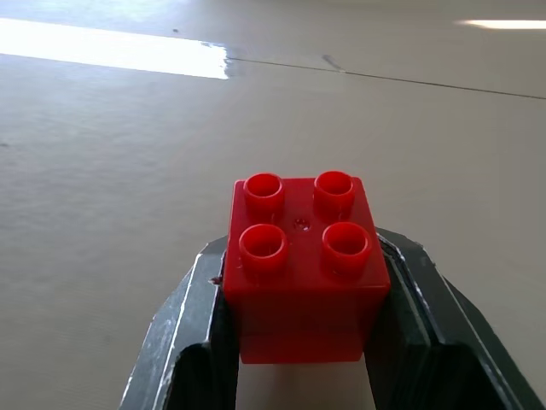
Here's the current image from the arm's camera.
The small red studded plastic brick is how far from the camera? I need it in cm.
approx. 6.7 cm
